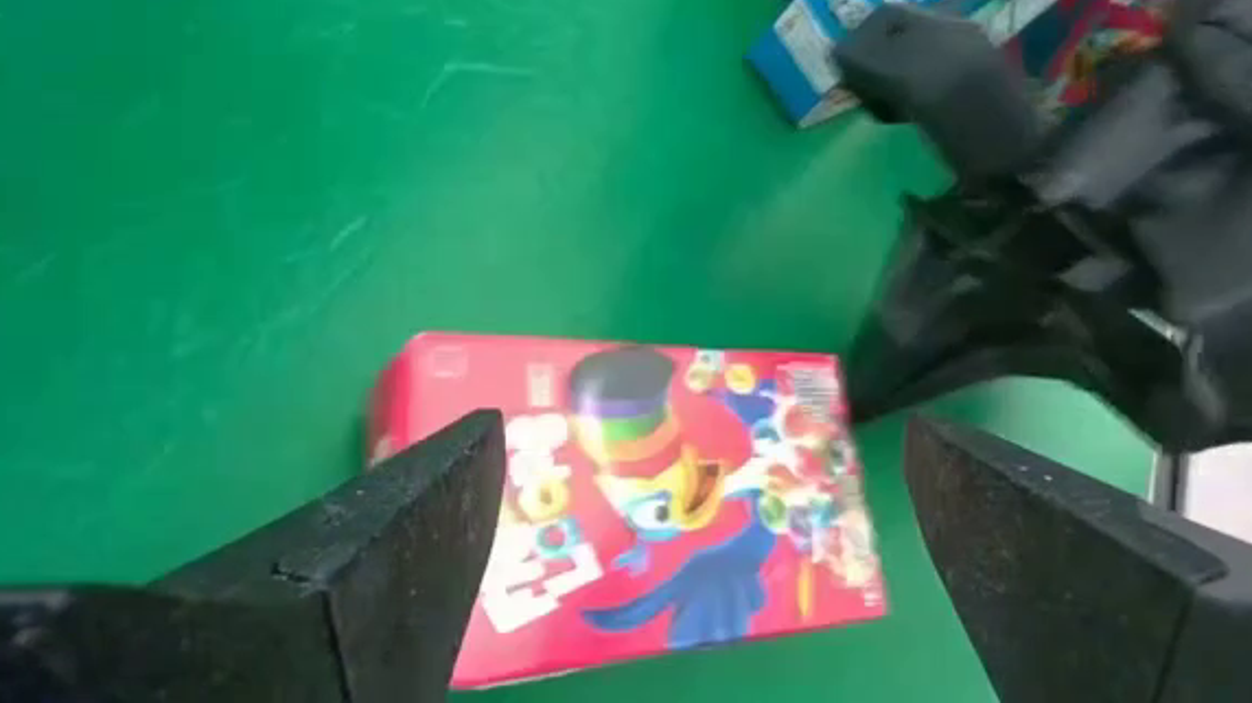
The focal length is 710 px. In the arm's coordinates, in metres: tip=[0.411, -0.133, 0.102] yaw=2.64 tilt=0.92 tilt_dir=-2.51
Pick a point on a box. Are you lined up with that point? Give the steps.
Box: pixel (688, 537)
Spot straight below the gripper: (566, 503)
Gap right in the picture ≈ 0.030 m
Gap up in the picture ≈ -0.005 m
Picture right, in the arm's axes = (cos(yaw), sin(yaw)) = (cos(2.64), sin(2.64)) = (-0.877, 0.481)
Picture up, in the arm's axes = (-sin(yaw), cos(yaw)) = (-0.481, -0.877)
Move = gap right × picture right + gap up × picture up = 0.030 × (-0.877, 0.481) + (-0.005) × (-0.481, -0.877) = (-0.024, 0.019) m
New position = tip + move = (0.411, -0.133) + (-0.024, 0.019) = (0.387, -0.114) m
Distance to move = √((-0.024)² + 0.019²) = 0.031 m
Lined up (within 0.02 m)? 0.031 ≥ 0.02, so no
